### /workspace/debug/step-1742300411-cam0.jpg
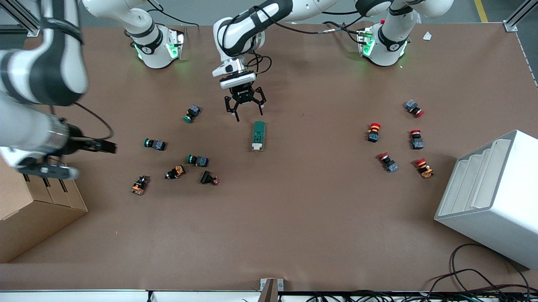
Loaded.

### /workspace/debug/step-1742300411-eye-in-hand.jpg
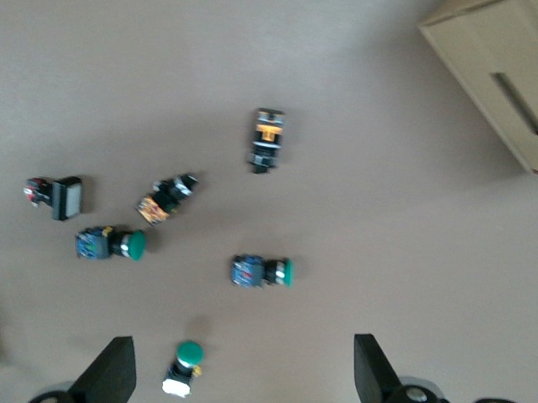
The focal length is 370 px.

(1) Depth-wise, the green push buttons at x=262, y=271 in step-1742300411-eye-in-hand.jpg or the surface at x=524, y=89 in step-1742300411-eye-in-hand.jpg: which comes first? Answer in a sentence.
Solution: Comparing how far the green push buttons at x=262, y=271 in step-1742300411-eye-in-hand.jpg and the surface at x=524, y=89 in step-1742300411-eye-in-hand.jpg are from the camera, the nearer is the surface at x=524, y=89 in step-1742300411-eye-in-hand.jpg.
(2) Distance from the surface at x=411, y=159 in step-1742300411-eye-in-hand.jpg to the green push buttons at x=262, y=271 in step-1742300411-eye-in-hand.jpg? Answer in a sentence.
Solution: The vector from the green push buttons at x=262, y=271 in step-1742300411-eye-in-hand.jpg to the surface at x=411, y=159 in step-1742300411-eye-in-hand.jpg has a length of 0.241 m.
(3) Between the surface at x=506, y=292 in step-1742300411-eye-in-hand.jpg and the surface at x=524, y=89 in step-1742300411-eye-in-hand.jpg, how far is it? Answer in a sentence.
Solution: Between the surface at x=524, y=89 in step-1742300411-eye-in-hand.jpg and the surface at x=506, y=292 in step-1742300411-eye-in-hand.jpg, the distance is 0.323 m.
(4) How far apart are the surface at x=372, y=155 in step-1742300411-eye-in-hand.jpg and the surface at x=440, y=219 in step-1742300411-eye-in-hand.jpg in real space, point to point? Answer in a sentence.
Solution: From the surface at x=372, y=155 in step-1742300411-eye-in-hand.jpg to the surface at x=440, y=219 in step-1742300411-eye-in-hand.jpg it is 0.132 m.
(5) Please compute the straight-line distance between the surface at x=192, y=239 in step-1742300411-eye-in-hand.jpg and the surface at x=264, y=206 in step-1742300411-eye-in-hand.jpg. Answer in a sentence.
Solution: In the real scene, the surface at x=192, y=239 in step-1742300411-eye-in-hand.jpg and the surface at x=264, y=206 in step-1742300411-eye-in-hand.jpg are separated by 0.106 m, point to point.
